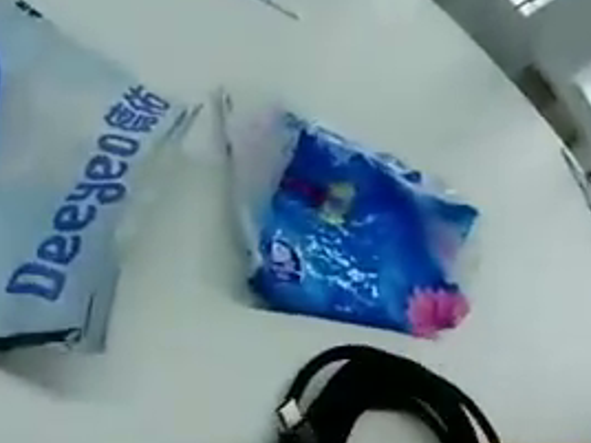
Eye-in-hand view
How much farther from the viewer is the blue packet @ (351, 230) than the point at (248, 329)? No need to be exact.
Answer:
Roughly 55 mm.
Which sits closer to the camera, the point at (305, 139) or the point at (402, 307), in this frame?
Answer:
The point at (305, 139).
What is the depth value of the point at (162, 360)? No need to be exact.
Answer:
Roughly 124 mm.
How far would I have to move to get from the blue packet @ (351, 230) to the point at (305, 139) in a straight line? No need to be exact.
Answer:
Roughly 56 mm.
